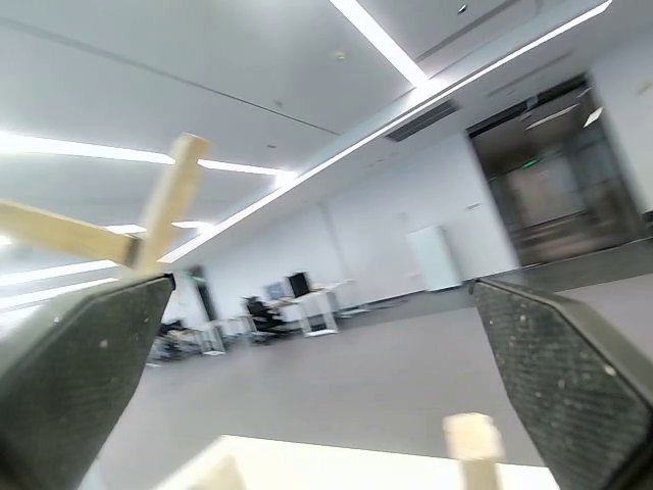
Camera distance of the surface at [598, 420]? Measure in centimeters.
About 6.0 centimetres from the camera.
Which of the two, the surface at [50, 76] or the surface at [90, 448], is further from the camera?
I'd go with the surface at [50, 76].
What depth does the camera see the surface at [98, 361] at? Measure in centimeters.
Maybe 7.4 centimetres.
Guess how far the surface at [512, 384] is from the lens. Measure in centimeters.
The surface at [512, 384] sits about 8.4 centimetres away.
